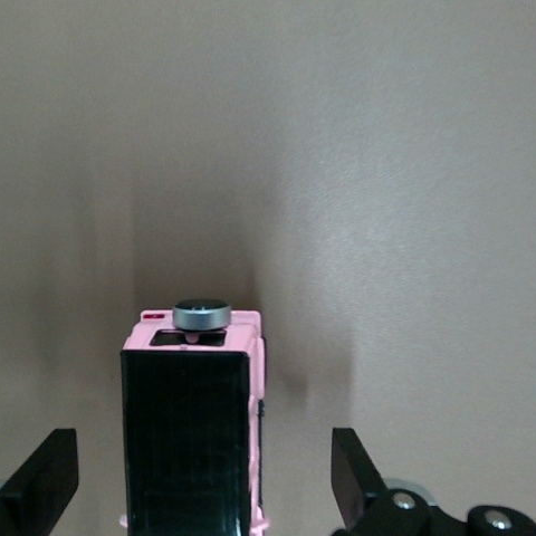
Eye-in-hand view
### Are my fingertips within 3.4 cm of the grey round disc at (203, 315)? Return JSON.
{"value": false}

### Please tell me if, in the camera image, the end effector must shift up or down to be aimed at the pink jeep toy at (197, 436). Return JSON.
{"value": "up"}

